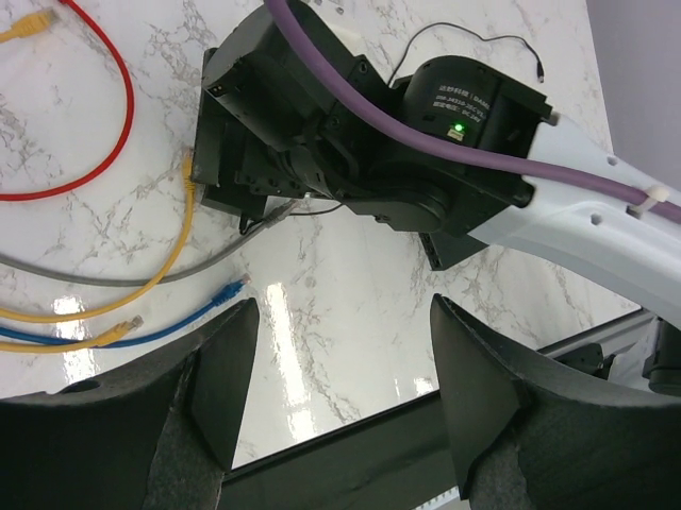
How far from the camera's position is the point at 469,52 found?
593 millimetres

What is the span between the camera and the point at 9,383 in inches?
13.57

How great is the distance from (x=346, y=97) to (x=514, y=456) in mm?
152

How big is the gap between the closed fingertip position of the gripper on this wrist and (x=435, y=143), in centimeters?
8.6

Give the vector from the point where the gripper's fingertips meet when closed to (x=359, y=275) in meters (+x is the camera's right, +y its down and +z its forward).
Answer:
(0.016, 0.004, 0.342)

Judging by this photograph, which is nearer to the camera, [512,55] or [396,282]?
[396,282]

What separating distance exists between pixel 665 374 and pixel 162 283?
427mm

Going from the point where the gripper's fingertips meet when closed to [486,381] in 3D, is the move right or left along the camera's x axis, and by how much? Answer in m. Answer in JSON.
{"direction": "right", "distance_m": 0.033}

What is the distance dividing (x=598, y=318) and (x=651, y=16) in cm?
50.9

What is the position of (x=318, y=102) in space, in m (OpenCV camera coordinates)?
(-0.014, -0.075, 0.203)

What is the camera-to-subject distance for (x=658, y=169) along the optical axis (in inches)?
28.43

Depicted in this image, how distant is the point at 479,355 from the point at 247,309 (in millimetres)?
74

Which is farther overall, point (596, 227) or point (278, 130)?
point (278, 130)

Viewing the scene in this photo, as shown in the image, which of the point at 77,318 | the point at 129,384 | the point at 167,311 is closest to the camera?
the point at 129,384

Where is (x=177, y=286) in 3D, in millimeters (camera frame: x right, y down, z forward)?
(-165, 29, 405)

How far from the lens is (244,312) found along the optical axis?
0.432ft

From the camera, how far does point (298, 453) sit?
444mm

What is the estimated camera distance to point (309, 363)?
458 millimetres

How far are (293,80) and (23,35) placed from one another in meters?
0.324

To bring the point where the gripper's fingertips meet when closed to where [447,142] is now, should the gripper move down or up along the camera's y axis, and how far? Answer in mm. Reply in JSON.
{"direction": "up", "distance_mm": 69}

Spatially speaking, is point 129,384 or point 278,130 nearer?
point 129,384

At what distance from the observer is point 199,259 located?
16.40 inches

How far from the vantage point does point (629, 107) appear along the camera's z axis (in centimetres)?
74.0

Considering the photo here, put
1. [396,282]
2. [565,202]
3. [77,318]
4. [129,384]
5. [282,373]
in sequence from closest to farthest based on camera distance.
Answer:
1. [129,384]
2. [565,202]
3. [77,318]
4. [282,373]
5. [396,282]

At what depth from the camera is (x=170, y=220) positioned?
40.7 cm

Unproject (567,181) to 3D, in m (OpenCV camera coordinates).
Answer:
(0.103, -0.035, 0.192)

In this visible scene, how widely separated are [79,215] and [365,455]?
0.387 m
